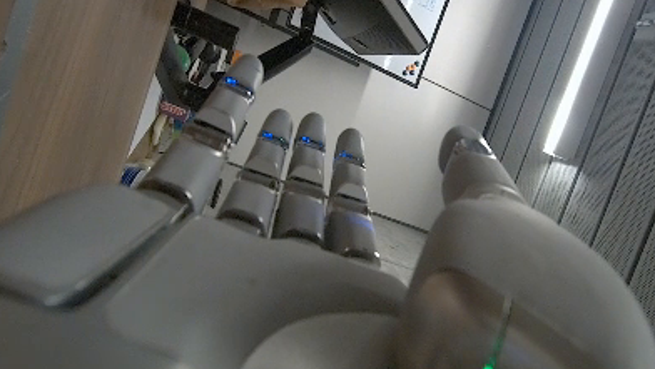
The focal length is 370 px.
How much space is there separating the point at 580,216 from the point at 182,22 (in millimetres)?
1705

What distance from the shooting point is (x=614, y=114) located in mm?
1482

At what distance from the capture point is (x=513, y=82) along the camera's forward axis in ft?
7.196

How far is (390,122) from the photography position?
225.6cm

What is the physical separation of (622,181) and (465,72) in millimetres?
1144

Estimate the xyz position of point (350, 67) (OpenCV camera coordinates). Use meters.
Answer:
(0.143, -0.641, 2.137)

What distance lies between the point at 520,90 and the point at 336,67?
1.134m

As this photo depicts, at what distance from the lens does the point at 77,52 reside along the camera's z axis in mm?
301

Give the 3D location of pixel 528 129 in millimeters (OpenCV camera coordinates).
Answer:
(1158, -290, 1967)

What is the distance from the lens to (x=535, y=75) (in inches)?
79.33

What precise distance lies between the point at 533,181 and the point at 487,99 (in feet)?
2.263

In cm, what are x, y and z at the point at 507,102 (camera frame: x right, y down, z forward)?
(115.6, -48.4, 220.6)

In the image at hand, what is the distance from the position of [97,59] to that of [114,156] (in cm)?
15.0

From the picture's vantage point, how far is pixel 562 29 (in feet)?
6.218

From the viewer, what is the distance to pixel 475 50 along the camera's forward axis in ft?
7.334

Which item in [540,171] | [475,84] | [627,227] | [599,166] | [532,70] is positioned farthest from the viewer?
[475,84]

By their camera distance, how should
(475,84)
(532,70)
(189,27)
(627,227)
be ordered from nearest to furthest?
1. (189,27)
2. (627,227)
3. (532,70)
4. (475,84)

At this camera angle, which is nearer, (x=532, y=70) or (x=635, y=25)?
(x=635, y=25)

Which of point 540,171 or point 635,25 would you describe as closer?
point 635,25

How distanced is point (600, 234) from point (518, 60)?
3.927ft

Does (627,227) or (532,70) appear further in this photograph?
(532,70)

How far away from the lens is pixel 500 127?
2.207 m

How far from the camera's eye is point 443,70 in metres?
2.249
